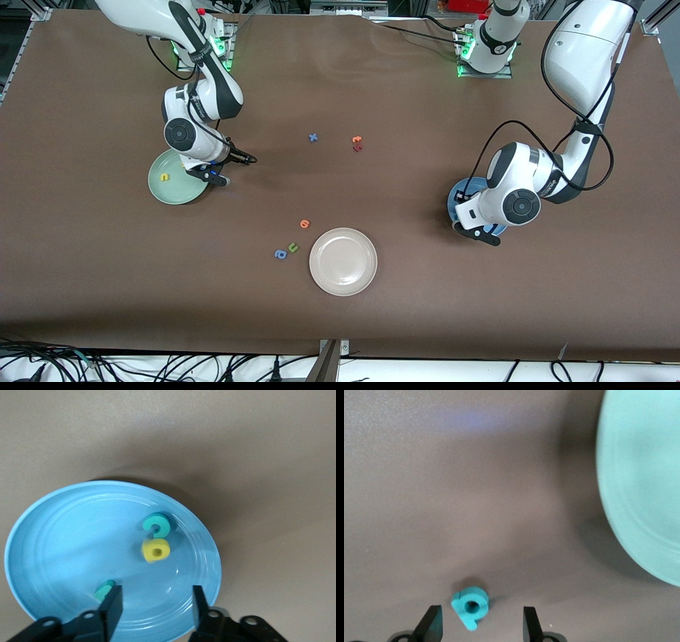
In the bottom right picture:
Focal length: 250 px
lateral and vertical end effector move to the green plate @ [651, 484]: 10.3 cm right / 8.9 cm up.
